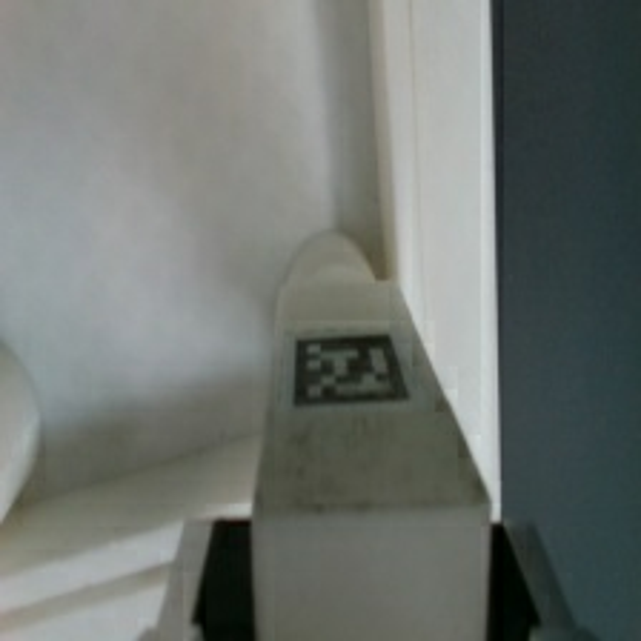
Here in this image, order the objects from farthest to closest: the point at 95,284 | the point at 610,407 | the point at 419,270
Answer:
the point at 610,407 > the point at 95,284 > the point at 419,270

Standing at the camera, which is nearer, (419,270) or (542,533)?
(419,270)

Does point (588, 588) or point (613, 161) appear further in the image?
point (588, 588)

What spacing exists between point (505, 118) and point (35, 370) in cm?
16.1

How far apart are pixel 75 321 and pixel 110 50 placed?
0.165 feet

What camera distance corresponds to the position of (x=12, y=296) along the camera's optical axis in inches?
5.71

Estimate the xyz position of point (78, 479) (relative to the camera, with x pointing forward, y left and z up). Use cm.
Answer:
(15.6, 8.5, -3.2)

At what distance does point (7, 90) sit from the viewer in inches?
5.33

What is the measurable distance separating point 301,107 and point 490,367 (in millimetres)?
73

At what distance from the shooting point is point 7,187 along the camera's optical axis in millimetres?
140

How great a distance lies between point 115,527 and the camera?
13.8 centimetres

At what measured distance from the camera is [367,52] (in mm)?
141

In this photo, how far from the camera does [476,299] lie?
0.423 ft

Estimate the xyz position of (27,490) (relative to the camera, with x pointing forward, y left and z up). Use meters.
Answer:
(0.155, 0.102, -0.034)

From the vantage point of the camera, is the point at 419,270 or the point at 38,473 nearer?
the point at 419,270

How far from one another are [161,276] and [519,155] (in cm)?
12.0

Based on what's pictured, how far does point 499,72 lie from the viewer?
147mm

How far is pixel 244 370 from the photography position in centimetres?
15.5

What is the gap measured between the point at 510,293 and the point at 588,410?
0.042 metres

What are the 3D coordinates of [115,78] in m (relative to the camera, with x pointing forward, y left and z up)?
(0.137, 0.063, 0.040)

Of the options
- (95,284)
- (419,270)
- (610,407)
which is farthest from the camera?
(610,407)

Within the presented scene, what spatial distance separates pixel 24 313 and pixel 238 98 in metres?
0.080

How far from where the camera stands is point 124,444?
0.510 ft
